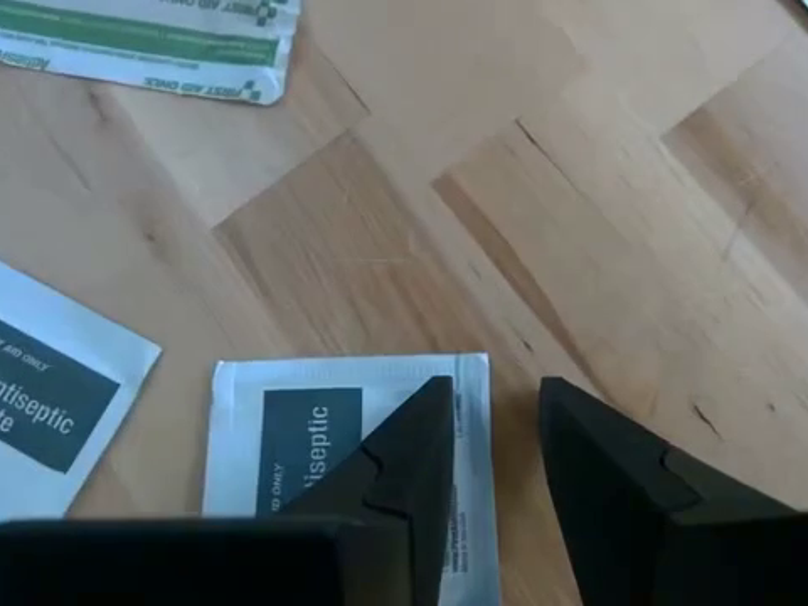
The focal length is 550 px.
Project the fingertip-to-strip vector onto the approach axis: how long is it?
A: 0.02 meters
B: 0.03 meters
=> B
To line the hand up with the strip, how far left or right, and how far up or down?
A: 0.08 meters to the right, then 0.07 meters up
B: 0.08 meters to the right, then 0.07 meters down
C: 0.08 meters to the left, then 0.07 meters down
D: 0.08 meters to the left, then 0.07 meters up
=> D
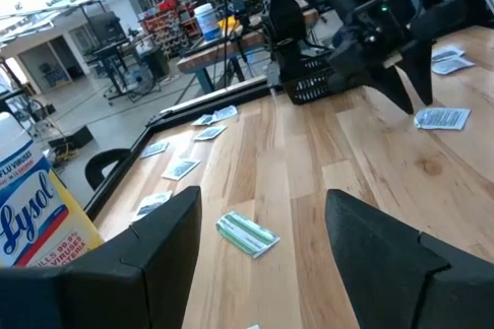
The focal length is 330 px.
Project the fingertip-to-green-white strip packet vector onto the approach axis: how long is it?
A: 0.11 meters
B: 0.22 meters
=> B
To line the hand up with the green-white strip packet, how far left or right, and how far up or down?
A: 0.00 meters to the left, then 0.16 meters down
B: 0.00 meters to the left, then 0.16 meters up
=> A
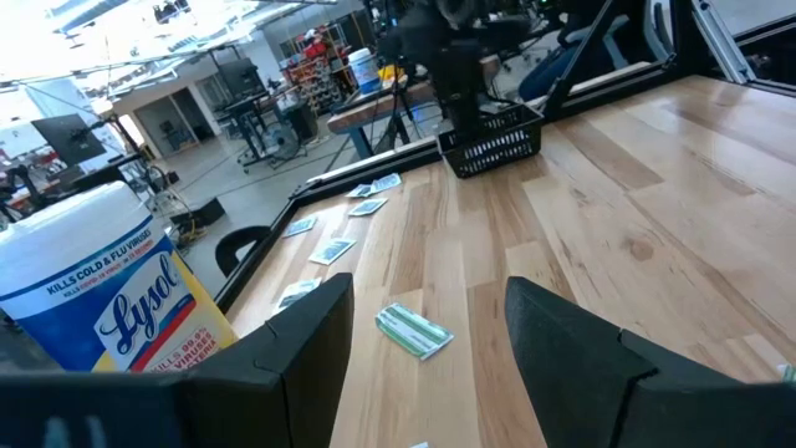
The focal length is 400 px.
Project the fingertip-to-single green-white strip vector onto the approach axis: how long is it?
A: 0.22 meters
B: 0.40 meters
=> A
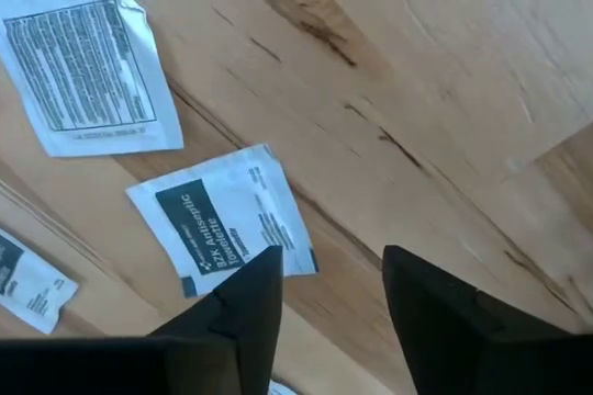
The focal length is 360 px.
Project the fingertip-to-square antiseptic towelette packet vector onto the approach axis: how long is it in m? Round it.
=> 0.02 meters
